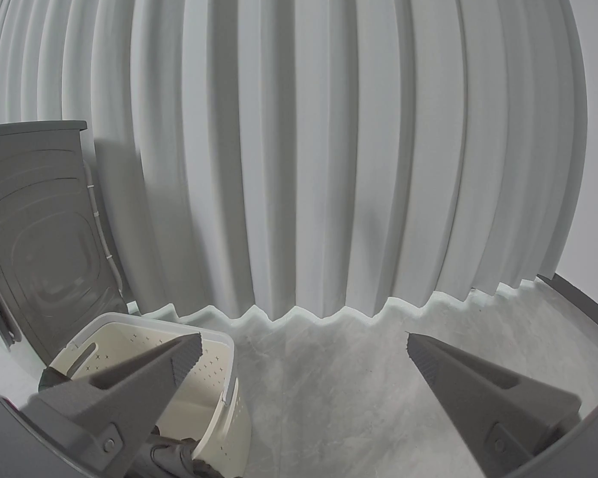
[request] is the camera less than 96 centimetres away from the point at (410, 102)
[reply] yes
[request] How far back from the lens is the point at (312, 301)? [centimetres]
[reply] About 87.8 centimetres.
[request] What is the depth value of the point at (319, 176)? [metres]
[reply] About 0.683 metres from the camera.
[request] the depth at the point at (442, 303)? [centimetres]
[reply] It's about 93.4 centimetres away.
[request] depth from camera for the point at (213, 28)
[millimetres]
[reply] Roughly 474 millimetres.
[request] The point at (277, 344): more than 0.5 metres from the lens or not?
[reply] yes
